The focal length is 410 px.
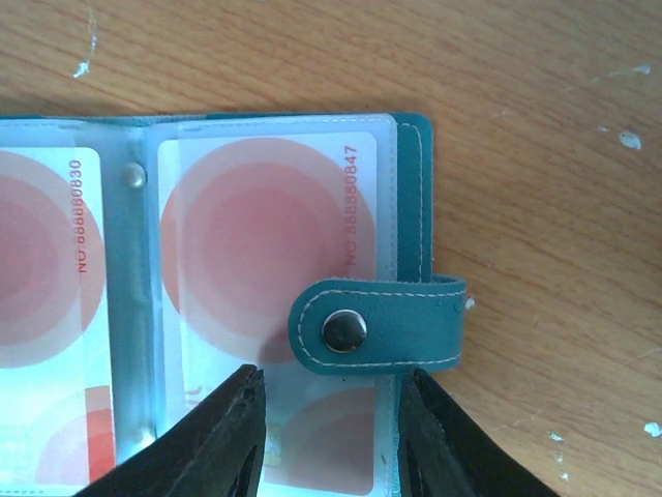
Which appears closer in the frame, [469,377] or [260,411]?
[260,411]

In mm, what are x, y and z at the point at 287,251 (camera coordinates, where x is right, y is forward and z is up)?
(-10, 94, -1)

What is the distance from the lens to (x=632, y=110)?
4.14 inches

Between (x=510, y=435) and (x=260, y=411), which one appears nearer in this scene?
(x=260, y=411)

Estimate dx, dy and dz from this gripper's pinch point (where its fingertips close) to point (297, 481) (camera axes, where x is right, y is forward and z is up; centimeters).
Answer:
(-1.0, 0.4, -2.5)

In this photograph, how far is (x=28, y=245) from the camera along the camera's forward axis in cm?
9.7

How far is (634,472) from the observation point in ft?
0.37

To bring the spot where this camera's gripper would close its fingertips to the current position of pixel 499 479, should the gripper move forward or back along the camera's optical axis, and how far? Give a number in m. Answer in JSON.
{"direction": "back", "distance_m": 0.044}

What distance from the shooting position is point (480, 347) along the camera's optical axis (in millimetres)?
111

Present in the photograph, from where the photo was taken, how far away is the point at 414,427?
80mm

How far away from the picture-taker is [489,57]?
10.5cm

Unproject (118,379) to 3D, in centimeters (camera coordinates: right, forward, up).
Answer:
(-5.3, 10.0, -3.3)

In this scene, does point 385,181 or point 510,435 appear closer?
point 385,181

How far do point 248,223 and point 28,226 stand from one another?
5.4 centimetres

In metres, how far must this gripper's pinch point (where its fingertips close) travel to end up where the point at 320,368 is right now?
0.01

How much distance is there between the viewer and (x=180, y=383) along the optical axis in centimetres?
10.1

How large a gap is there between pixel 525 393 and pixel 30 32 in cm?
16.7

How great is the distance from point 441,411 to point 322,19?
3.84 inches

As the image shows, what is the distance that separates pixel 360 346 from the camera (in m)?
0.09

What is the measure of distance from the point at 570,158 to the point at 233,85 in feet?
0.30

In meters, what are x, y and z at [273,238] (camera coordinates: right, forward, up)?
(-0.013, 0.094, 0.002)

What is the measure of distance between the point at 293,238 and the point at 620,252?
88mm

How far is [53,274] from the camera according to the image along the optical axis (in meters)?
0.10

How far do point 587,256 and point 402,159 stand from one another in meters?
0.06

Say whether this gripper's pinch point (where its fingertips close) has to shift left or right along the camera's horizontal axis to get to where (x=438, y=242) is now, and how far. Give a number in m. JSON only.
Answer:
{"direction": "right", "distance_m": 0.028}
